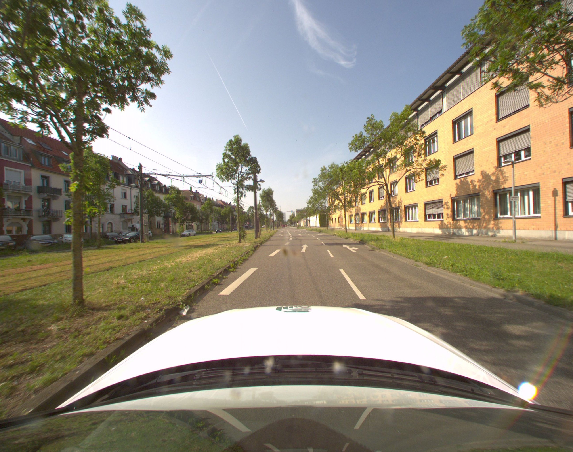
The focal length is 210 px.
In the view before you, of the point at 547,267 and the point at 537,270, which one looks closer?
the point at 537,270

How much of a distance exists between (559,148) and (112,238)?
45202 mm

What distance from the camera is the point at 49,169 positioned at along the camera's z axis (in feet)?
105

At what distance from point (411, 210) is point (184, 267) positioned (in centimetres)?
2613

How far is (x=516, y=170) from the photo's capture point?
13.7 meters

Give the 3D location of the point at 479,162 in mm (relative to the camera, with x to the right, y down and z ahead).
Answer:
(14410, -4711, 16339)

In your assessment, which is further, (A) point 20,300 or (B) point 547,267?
(B) point 547,267

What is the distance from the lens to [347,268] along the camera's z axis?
777 cm

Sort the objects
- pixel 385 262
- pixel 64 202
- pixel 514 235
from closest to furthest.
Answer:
pixel 385 262
pixel 514 235
pixel 64 202

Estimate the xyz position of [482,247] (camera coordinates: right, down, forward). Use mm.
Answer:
(8951, 1048, 9990)

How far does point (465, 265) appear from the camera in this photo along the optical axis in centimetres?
667

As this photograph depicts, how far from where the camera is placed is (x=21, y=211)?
2786cm

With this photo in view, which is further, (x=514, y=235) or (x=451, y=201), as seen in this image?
(x=451, y=201)

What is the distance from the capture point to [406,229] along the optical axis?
26.3 m

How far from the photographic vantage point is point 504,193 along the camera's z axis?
49.0 ft

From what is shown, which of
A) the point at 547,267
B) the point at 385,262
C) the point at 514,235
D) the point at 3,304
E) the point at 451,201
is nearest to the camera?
the point at 3,304

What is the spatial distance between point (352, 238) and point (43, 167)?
147 ft

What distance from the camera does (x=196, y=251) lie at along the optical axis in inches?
507

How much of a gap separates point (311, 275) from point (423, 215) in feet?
70.8

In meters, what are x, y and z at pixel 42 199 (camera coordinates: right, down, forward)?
(-36.26, -3.60, 31.38)

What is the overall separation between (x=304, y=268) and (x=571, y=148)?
1547cm

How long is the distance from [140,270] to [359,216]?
131 feet

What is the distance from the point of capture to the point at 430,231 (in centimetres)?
2204
